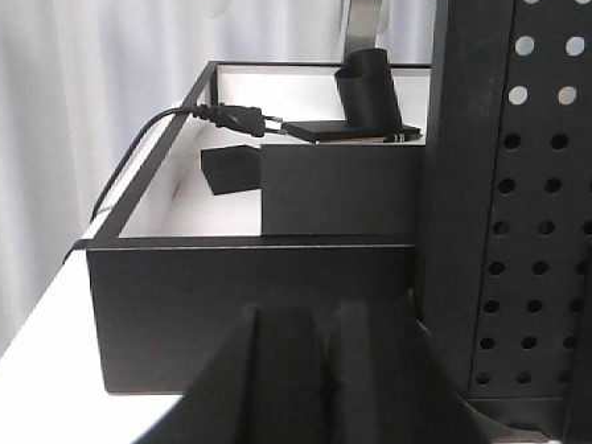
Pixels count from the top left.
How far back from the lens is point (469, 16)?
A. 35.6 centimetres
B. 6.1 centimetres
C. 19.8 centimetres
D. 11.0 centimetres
C

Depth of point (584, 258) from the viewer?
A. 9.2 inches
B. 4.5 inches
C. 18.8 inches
A

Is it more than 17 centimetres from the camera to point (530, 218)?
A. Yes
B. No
A

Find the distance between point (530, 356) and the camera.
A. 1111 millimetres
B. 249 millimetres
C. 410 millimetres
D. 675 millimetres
B

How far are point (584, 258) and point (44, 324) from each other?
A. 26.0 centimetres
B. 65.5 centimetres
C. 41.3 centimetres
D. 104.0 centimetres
A

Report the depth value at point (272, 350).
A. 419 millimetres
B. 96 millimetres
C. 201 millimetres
B

